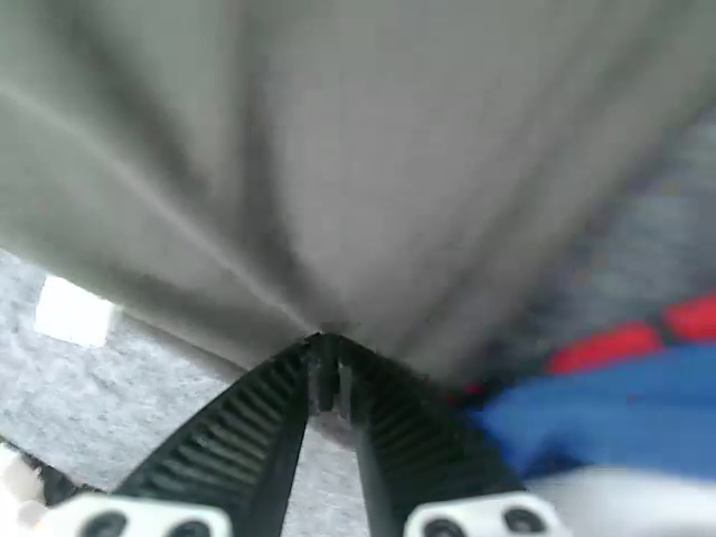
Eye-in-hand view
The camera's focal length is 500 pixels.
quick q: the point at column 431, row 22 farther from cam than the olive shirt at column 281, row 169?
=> No.
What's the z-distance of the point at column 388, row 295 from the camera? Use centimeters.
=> 11.9
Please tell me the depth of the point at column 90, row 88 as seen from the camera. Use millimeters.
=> 106
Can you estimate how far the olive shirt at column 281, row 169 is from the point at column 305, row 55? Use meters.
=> 0.025
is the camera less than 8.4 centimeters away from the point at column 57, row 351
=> No.
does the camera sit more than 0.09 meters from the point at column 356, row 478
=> Yes.
